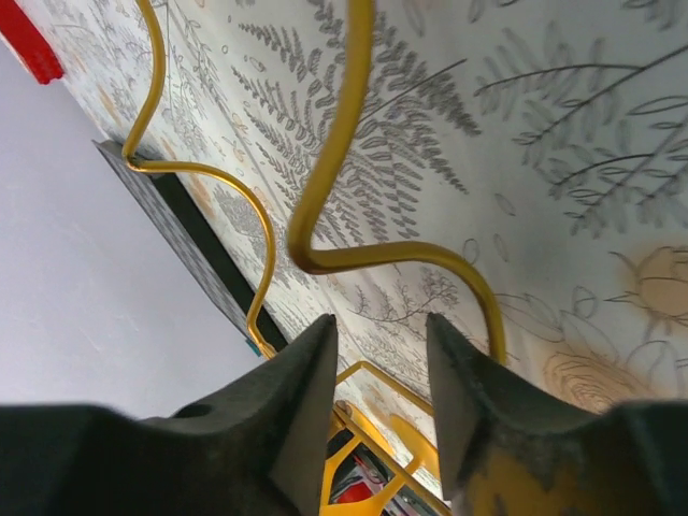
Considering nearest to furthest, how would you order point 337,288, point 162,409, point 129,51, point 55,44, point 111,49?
point 337,288, point 129,51, point 111,49, point 55,44, point 162,409

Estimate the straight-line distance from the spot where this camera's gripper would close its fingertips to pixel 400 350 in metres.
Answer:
0.096

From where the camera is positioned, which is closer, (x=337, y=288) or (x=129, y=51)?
(x=337, y=288)

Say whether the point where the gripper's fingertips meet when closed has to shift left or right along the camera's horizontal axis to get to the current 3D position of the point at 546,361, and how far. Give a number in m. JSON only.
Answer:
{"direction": "right", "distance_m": 0.048}

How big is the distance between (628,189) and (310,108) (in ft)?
0.342

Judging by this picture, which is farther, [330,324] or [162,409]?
[162,409]

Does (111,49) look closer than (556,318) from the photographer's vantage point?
No

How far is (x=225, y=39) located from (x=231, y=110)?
0.044 m

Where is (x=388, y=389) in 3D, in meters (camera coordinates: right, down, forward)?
(0.031, 0.089, 0.313)

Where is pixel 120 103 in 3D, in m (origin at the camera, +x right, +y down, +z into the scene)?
(-0.194, -0.135, 0.424)

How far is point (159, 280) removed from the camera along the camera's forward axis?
859mm

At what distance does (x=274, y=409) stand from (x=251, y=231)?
0.892ft

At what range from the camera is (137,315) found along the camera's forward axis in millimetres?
845

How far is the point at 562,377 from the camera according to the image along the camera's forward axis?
13.2 cm

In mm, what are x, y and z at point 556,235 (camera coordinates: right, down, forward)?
(47, -5, 99)

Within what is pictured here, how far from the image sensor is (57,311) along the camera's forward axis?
79.6 cm

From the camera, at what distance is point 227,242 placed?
1.461ft

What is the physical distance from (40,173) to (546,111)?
876 millimetres

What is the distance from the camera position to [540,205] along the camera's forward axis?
9.8cm

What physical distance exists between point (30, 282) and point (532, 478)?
2.949 ft

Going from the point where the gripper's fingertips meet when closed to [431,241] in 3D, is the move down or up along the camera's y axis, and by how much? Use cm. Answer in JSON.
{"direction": "up", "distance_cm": 2.5}

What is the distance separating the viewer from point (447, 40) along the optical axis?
91mm

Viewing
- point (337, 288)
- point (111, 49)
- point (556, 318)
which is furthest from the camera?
point (111, 49)

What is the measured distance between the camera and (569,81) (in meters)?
0.075

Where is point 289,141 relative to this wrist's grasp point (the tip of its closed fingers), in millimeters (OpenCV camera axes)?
(-33, -65, 35)

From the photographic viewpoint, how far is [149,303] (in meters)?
0.853

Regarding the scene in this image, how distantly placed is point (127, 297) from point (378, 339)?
27.75 inches
